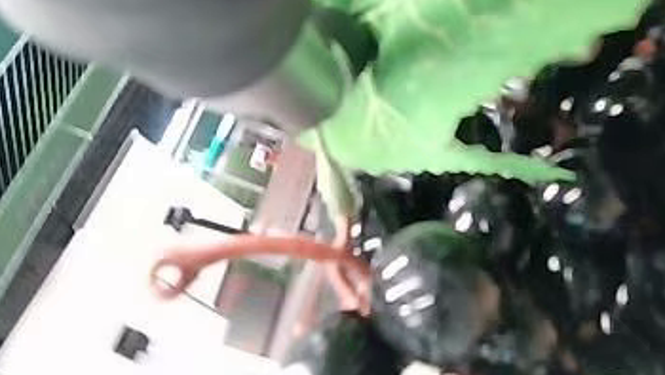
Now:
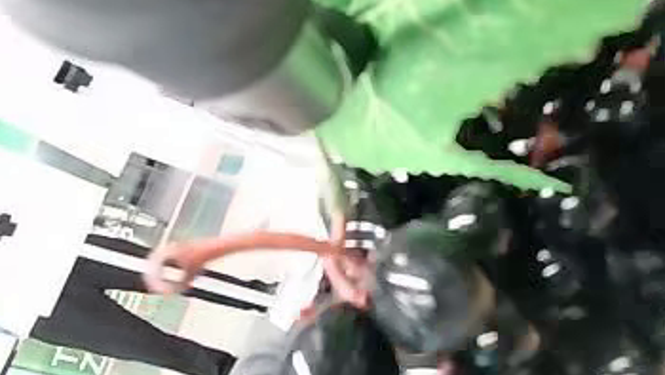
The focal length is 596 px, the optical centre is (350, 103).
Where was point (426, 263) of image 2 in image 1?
moved
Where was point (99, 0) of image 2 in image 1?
on the gripper
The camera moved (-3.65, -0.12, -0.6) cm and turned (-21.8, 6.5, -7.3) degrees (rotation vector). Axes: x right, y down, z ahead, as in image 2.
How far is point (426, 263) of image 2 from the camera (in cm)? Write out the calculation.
In image 1: it moved, so can't triangulate
Depth ≈ 10.6 cm
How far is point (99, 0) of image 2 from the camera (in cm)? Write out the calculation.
In image 1: it moves with the camera, so can't triangulate
Depth ≈ 5.7 cm
